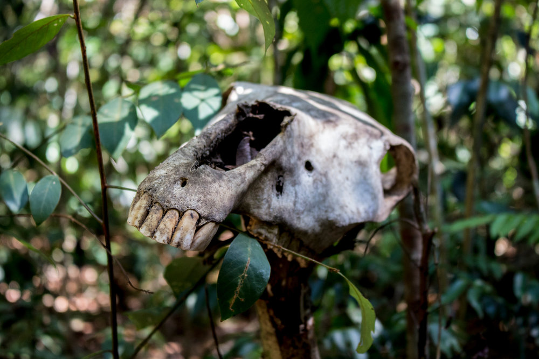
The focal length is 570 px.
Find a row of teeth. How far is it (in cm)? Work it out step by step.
Pixel: (170, 225)
Edge pixels: (129, 211), (211, 238)
Span in the image = √((211 - 129)² + (238 - 211)²) = 86 px
Physical span ≈ 6.9 cm
Distance = focal length · physical span / span in the image = 570 · 6.9 / 86 = 45.7 cm
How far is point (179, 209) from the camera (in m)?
0.46
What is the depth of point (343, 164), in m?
0.60
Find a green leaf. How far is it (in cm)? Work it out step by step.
Pixel: (242, 276)
Edge pixels: (227, 318), (253, 239)
Span in the image = √((253 - 227)² + (318 - 239)²) = 83 px
Physical span ≈ 7.3 cm
Distance = focal length · physical span / span in the image = 570 · 7.3 / 83 = 50.1 cm
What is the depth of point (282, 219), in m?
0.54
